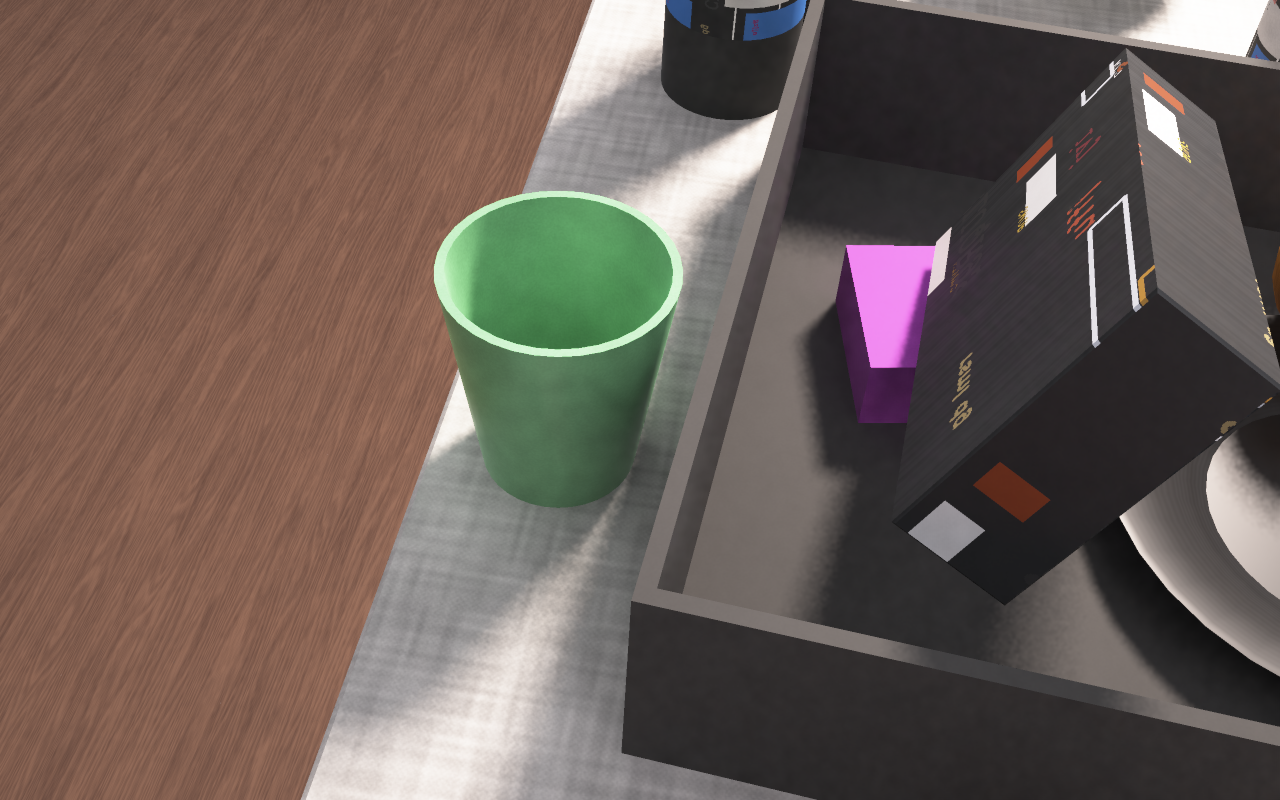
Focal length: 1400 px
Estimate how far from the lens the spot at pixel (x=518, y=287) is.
458 millimeters
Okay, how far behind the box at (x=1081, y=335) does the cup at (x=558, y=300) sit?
134 millimeters
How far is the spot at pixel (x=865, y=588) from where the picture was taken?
438 millimeters
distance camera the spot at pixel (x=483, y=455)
462 millimeters
